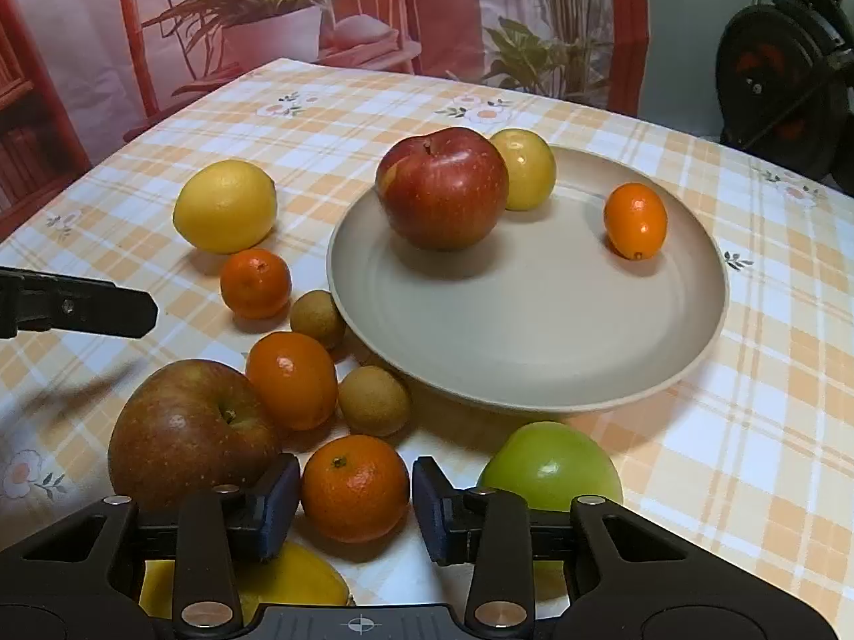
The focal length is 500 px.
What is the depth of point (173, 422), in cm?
12.7
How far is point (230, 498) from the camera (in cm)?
9.9
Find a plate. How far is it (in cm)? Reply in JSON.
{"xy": [531, 320], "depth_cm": 21.9}
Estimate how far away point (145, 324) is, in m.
0.183
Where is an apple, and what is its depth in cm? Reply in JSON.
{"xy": [443, 185], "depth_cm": 21.9}
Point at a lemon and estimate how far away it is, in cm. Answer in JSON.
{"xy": [228, 205], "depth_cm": 26.1}
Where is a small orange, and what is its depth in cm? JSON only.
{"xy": [353, 483], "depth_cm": 13.5}
